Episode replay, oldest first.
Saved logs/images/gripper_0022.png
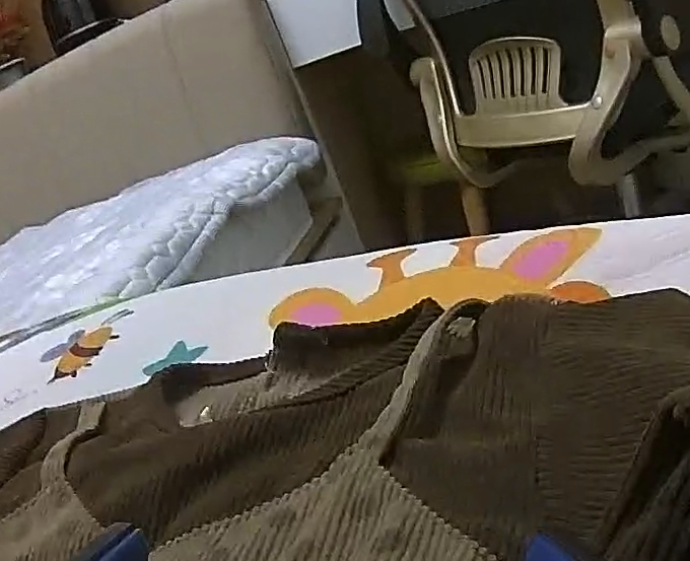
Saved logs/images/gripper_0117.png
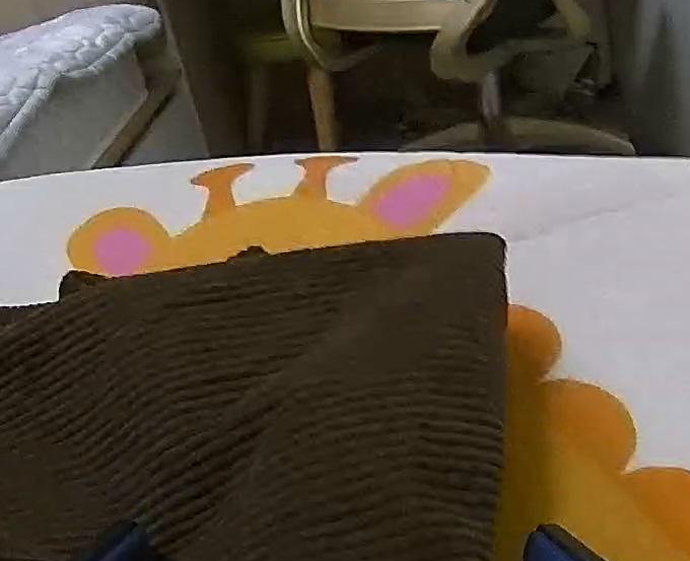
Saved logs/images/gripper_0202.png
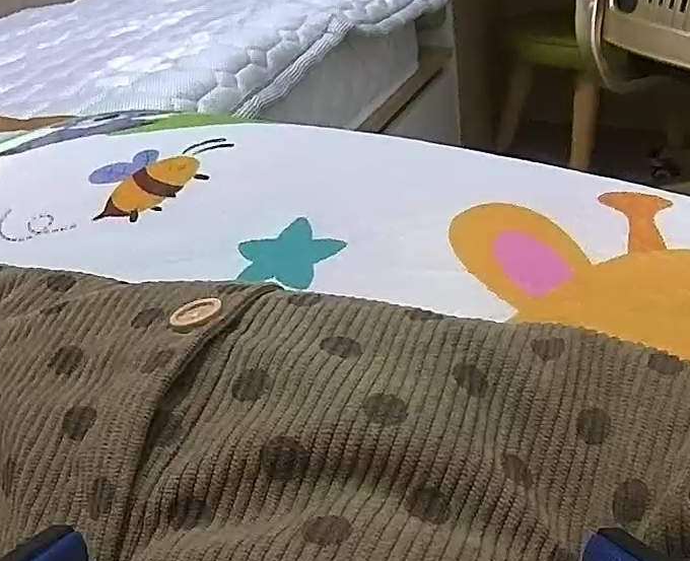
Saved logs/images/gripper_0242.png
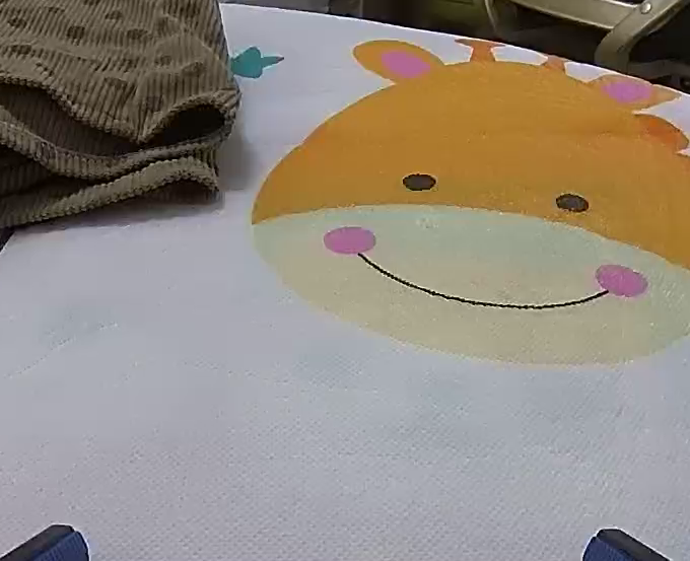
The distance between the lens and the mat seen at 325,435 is 17cm.
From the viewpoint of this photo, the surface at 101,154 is 27cm away.
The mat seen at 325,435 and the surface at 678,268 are 13cm apart.
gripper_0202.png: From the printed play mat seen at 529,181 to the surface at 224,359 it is 19cm.
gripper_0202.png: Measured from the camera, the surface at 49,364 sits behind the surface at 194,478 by 3cm.
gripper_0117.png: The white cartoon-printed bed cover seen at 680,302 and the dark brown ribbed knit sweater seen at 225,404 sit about 14cm from each other.
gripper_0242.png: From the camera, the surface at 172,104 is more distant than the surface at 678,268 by 5cm.
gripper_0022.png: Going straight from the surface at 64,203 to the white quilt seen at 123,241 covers 75cm.
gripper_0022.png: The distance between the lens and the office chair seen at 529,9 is 124cm.
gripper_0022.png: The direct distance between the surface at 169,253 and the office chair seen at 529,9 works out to 77cm.
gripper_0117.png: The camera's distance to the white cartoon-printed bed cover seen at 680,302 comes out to 22cm.
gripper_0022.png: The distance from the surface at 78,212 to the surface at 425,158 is 76cm.
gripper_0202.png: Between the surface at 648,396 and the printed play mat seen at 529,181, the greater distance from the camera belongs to the printed play mat seen at 529,181.
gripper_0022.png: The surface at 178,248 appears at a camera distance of 91cm.
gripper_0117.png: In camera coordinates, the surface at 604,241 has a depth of 25cm.
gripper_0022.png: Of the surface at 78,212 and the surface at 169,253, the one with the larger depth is the surface at 78,212.
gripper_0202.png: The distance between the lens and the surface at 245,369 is 17cm.
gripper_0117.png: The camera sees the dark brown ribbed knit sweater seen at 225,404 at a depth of 16cm.
